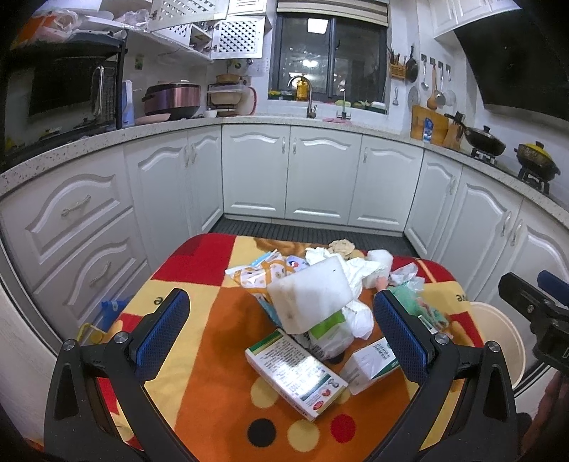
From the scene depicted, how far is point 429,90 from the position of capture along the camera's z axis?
3.800ft

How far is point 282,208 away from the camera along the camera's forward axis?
1530 mm

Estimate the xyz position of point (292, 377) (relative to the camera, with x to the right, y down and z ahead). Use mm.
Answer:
(11, 140, 177)

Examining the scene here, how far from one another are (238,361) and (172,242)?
0.835 meters

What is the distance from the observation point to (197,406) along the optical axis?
0.514 ft

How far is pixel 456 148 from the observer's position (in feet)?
3.884

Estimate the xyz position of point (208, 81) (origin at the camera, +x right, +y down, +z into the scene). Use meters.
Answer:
(-0.599, -1.234, 1.408)

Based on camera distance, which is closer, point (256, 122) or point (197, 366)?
point (197, 366)

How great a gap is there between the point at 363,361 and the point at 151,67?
163.2 cm

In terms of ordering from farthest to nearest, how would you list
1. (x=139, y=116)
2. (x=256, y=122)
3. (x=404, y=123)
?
1. (x=404, y=123)
2. (x=256, y=122)
3. (x=139, y=116)

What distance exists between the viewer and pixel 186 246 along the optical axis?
1.340 ft

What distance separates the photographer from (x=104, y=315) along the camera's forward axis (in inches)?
16.95

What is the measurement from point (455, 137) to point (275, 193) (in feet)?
4.822

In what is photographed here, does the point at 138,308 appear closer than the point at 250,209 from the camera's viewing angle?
Yes

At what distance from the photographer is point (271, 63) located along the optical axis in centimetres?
148.7

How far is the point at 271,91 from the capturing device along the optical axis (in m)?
1.610

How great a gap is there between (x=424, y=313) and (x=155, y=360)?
0.287m

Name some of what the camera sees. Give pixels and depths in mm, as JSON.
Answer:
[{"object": "white foam block", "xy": [313, 293], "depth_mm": 204}, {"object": "flat printed box", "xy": [295, 371], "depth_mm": 182}, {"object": "orange printed wrapper", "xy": [254, 274], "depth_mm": 226}]
